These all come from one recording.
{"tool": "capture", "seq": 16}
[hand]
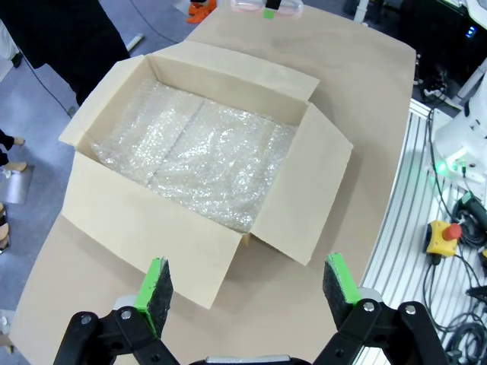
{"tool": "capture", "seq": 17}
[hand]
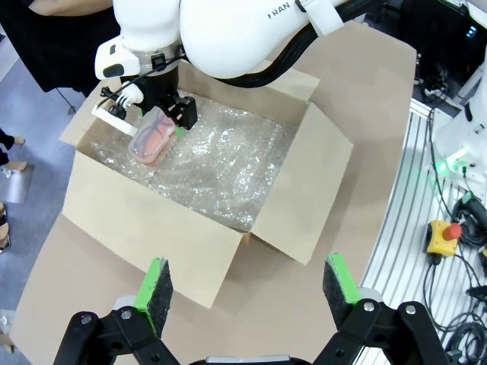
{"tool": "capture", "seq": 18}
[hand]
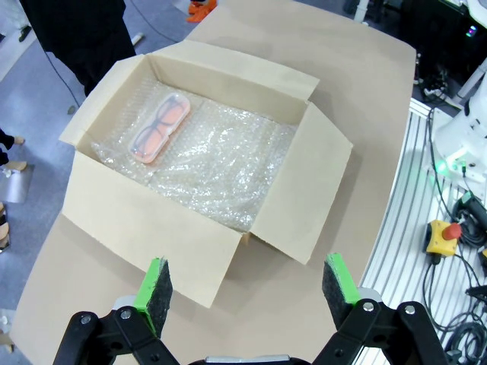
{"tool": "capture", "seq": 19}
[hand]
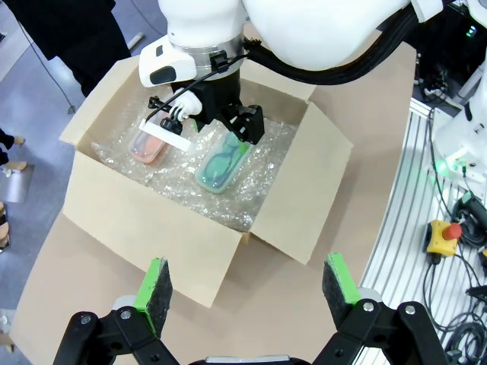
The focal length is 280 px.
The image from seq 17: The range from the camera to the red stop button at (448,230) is 0.52 m.
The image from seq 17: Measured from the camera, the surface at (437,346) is 0.07 m away.
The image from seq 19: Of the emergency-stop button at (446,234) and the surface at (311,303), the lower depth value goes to the surface at (311,303).
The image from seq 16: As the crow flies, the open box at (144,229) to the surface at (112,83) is 0.33 m.
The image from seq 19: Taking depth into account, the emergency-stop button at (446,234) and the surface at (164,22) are 2.45 m apart.
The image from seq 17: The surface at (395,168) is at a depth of 0.51 m.
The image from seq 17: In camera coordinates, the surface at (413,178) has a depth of 0.67 m.
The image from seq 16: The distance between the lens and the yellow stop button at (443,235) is 0.54 m.
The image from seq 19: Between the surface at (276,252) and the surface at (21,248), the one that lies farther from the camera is the surface at (21,248).
